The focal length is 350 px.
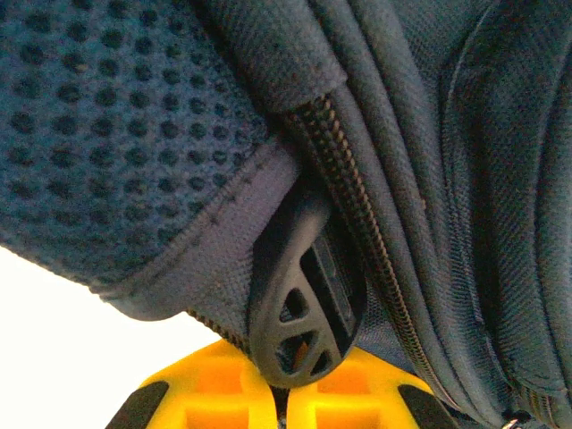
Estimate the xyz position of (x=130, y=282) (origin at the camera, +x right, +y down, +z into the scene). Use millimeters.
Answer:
(-23, 10, 53)

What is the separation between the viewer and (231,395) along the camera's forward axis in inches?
2.37

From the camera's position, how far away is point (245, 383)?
0.064 m

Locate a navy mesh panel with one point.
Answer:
[116,125]

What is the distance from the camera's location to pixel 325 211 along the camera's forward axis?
6.7 cm

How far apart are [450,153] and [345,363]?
0.176 ft

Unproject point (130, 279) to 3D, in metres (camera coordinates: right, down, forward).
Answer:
(-0.022, 0.009, 0.052)

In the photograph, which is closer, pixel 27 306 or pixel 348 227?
pixel 348 227

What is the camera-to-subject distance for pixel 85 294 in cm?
13.2

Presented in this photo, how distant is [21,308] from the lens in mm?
123

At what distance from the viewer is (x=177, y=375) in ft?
0.216

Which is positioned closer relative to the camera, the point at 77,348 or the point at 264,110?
the point at 264,110

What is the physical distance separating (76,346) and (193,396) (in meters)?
0.101

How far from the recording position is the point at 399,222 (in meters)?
0.073

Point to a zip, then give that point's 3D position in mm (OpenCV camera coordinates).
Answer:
(357, 205), at (15, -2, 67)

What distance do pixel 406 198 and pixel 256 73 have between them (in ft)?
0.126

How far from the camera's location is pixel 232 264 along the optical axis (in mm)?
62

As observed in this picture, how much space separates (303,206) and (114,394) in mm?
134
